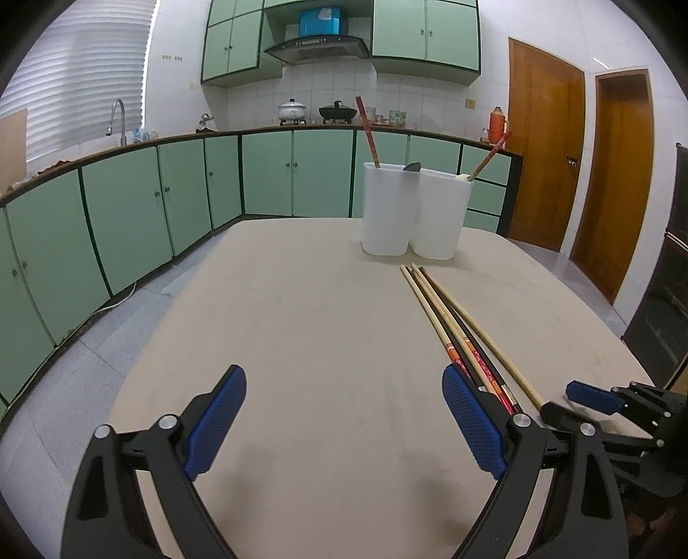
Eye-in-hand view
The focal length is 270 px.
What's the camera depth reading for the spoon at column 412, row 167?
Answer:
about 29.2 cm
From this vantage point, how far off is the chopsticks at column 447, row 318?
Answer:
about 24.2 cm
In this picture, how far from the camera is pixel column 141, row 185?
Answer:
about 98.1 cm
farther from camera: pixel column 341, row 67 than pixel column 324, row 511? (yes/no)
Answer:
yes
